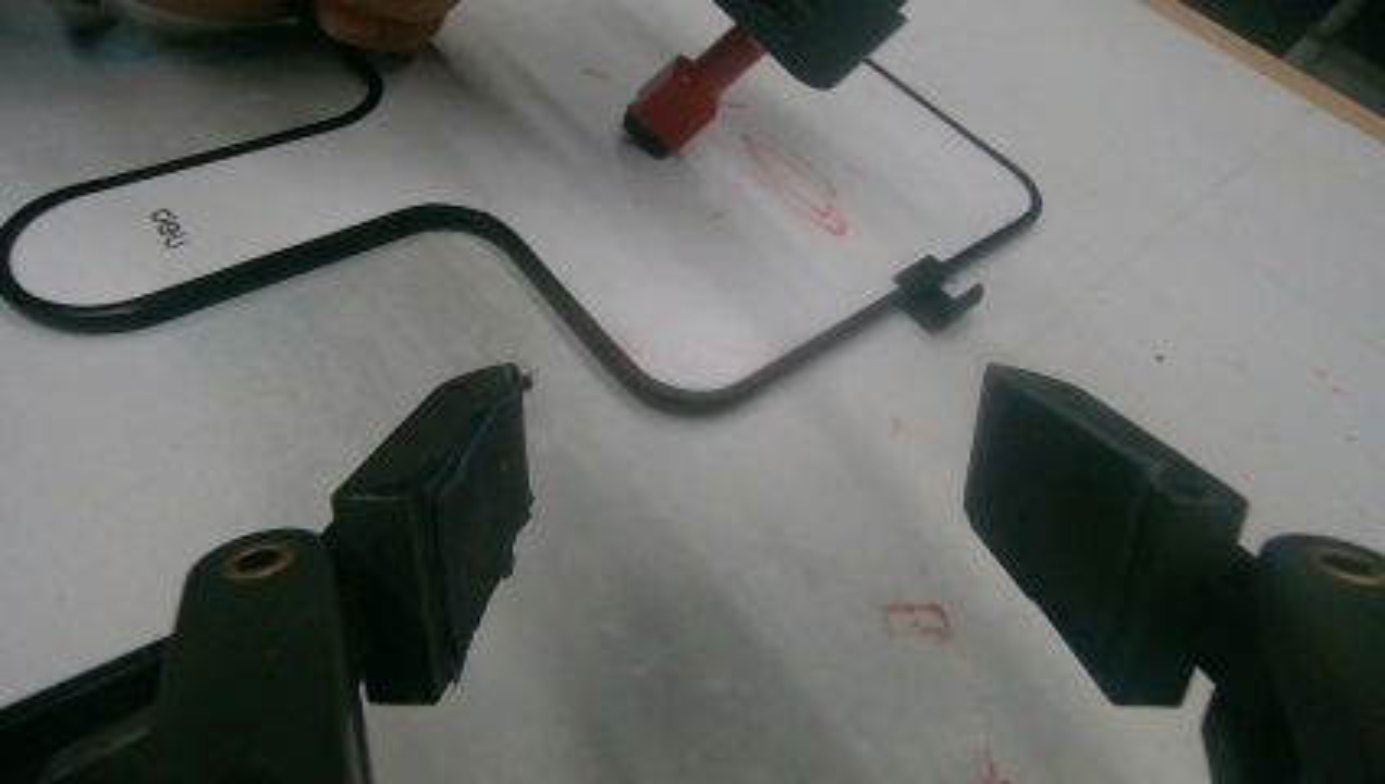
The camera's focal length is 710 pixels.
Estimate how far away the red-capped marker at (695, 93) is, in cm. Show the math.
Physical size: about 1.7 cm
Edges: (669, 66), (715, 113)
Apparent size = sqrt((715 - 669)^2 + (113 - 66)^2) = 66 px
Distance = focal length * physical size / apparent size = 710 * 1.7 / 66 = 18.3 cm
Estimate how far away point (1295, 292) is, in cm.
23.1
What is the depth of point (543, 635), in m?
0.123
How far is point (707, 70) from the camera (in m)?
0.180
